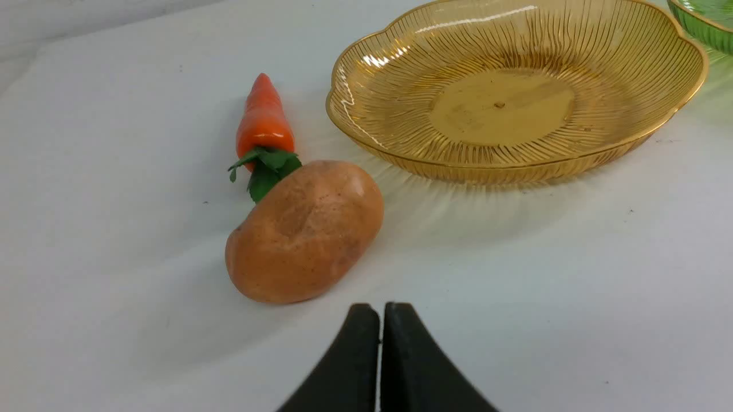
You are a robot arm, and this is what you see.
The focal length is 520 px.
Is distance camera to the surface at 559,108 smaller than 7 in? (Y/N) N
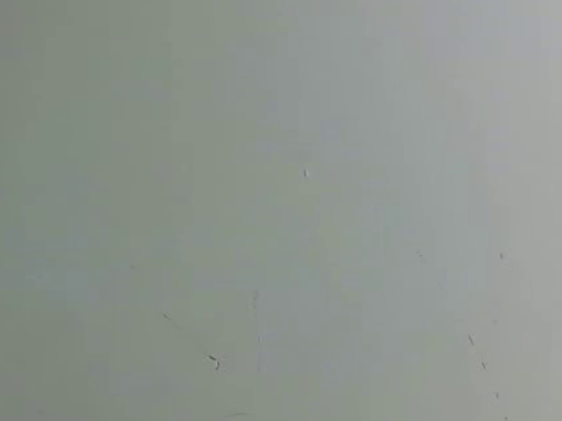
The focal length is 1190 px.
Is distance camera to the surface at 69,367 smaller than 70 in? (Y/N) Y
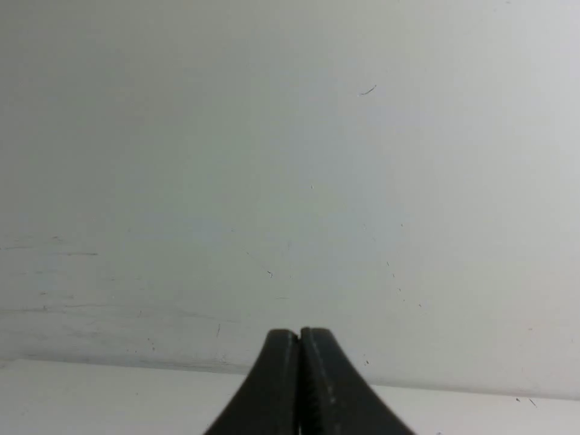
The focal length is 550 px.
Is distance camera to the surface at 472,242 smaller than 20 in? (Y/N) N
